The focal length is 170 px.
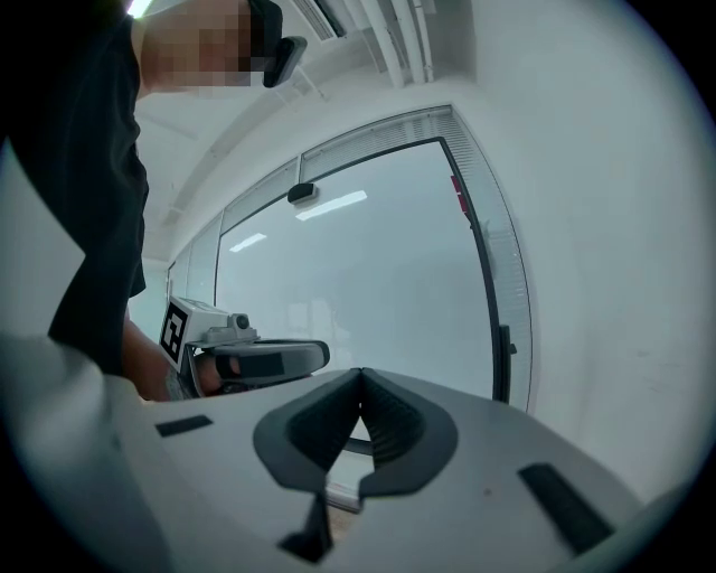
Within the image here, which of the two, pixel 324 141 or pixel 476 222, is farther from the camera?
pixel 324 141

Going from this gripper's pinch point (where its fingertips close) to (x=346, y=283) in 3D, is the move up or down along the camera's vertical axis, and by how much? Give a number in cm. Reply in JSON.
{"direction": "up", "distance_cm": 6.0}

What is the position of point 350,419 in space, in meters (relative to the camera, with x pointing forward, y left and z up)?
(0.090, 0.005, -0.083)

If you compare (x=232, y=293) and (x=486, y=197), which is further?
(x=232, y=293)

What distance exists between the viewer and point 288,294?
55.5cm

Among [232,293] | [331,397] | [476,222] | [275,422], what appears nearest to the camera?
[275,422]

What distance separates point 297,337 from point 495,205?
942 millimetres

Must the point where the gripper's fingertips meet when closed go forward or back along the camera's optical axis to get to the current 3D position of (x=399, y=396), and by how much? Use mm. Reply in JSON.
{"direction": "back", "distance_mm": 36}

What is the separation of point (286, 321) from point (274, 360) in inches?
17.98

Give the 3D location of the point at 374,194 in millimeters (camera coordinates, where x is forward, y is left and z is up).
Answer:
(466, -45, 275)

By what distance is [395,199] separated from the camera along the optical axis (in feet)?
1.442

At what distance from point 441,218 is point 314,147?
3.858 ft

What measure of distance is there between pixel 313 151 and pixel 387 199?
1.015m

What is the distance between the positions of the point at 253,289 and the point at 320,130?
1274mm

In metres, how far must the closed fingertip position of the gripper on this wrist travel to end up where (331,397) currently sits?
0.034

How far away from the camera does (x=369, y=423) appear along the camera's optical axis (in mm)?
89

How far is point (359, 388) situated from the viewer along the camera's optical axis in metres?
0.100

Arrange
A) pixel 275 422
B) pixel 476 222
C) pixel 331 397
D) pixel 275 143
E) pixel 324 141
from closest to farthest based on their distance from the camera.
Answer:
pixel 275 422 < pixel 331 397 < pixel 476 222 < pixel 324 141 < pixel 275 143

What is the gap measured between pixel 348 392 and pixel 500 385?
0.422 m

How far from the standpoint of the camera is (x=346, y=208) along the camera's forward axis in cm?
49.7

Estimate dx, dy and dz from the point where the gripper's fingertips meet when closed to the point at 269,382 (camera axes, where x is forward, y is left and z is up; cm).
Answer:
(2.0, 7.2, -3.1)

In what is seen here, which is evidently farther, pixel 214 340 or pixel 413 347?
pixel 413 347

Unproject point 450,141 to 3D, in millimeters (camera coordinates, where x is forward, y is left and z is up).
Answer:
(668, -484, 769)

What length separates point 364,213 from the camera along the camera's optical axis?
1.549 feet

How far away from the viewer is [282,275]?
575mm

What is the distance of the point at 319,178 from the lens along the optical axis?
55.9cm

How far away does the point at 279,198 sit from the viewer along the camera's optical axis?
638mm
